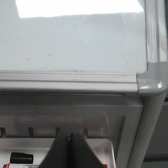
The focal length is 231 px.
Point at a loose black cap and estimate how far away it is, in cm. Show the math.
Pixel: (21, 157)
Edges: (10, 157), (33, 158)
Span in pixels = sqrt((33 - 10)^2 + (158 - 157)^2) = 23 px
Actual span: about 3.4 cm
Depth = focal length * actual span / span in pixels = 231 * 3.4 / 23 = 34.1 cm
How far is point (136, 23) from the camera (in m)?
0.236
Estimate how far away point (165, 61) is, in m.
0.227
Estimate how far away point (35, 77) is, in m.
0.226
